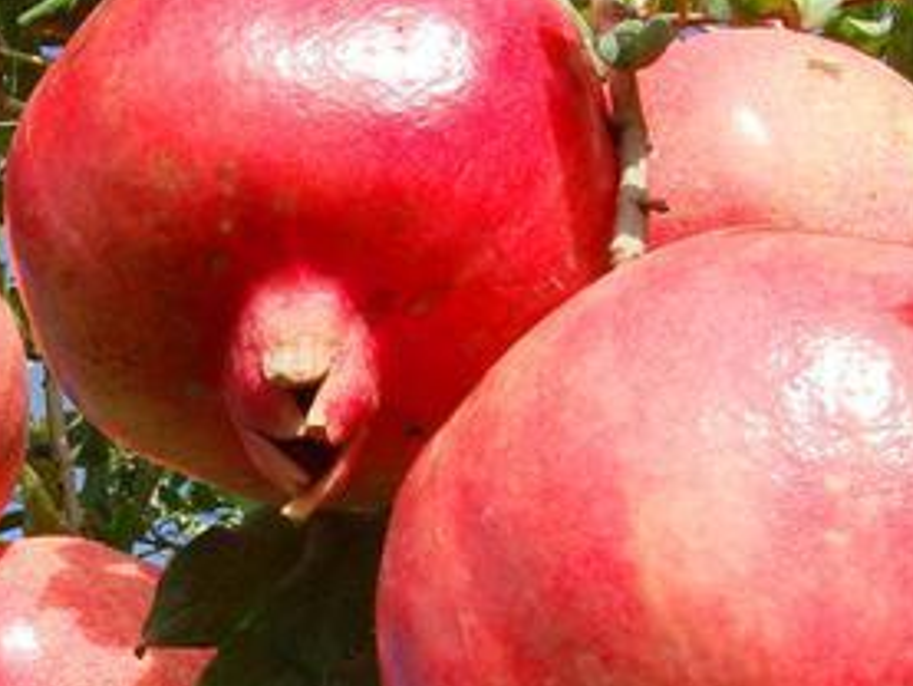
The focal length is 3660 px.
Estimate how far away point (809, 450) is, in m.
0.489
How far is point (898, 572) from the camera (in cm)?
48.1
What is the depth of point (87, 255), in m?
0.576
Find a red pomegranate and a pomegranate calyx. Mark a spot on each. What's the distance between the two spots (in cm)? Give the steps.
Red pomegranate: pixel (304, 199), depth ≈ 55.5 cm
Pomegranate calyx: pixel (301, 387), depth ≈ 55.2 cm
Offset across the image ≈ 2.8 cm
Depth offset = 55.5 - 55.2 = 0.3 cm
Straight-line distance = √(offset across the image² + depth offset²) = √(2.8² + 0.3²) = 2.8 cm
